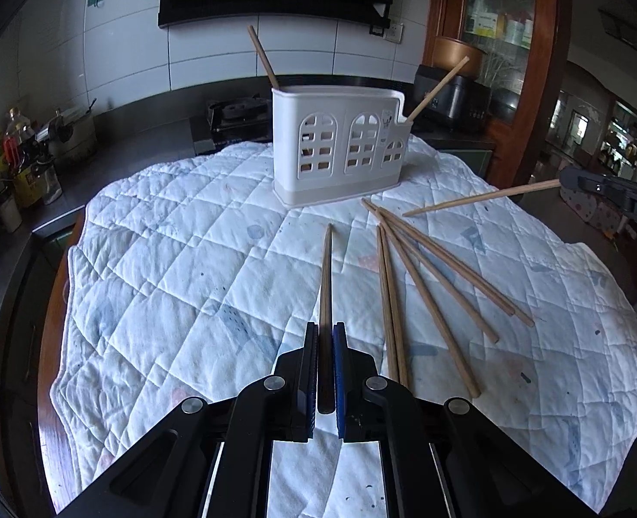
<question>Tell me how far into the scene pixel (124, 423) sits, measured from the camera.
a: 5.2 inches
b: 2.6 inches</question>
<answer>a</answer>
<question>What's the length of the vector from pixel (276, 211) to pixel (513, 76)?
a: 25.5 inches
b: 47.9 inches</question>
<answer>b</answer>
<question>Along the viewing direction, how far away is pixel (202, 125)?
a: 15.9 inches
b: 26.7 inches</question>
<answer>b</answer>
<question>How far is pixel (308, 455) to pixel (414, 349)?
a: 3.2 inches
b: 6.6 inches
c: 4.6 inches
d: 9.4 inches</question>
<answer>c</answer>
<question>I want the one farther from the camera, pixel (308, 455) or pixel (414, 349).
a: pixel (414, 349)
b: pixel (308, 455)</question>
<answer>a</answer>
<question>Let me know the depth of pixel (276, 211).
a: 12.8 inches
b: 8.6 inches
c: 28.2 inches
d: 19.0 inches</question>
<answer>a</answer>
